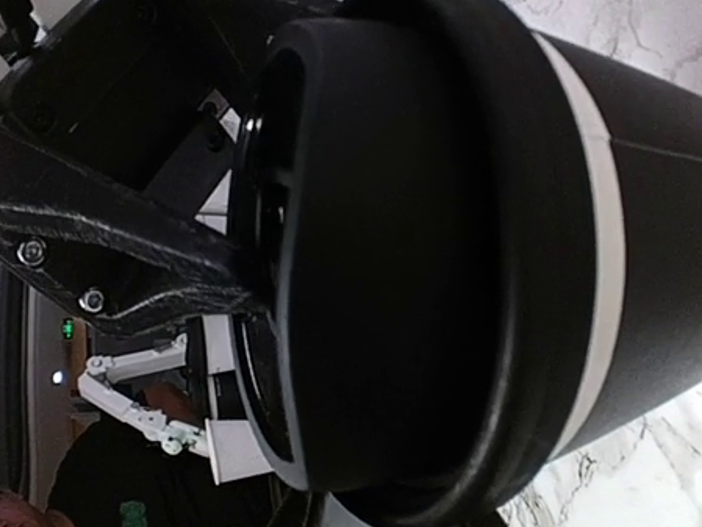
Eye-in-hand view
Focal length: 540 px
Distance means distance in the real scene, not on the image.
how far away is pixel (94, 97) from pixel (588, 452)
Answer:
0.201 meters
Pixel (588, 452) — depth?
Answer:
0.183 meters
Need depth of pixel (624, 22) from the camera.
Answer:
0.151 meters
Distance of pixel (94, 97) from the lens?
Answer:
0.120 meters
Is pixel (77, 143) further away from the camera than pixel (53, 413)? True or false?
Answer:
false
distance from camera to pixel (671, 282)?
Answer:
0.061 meters
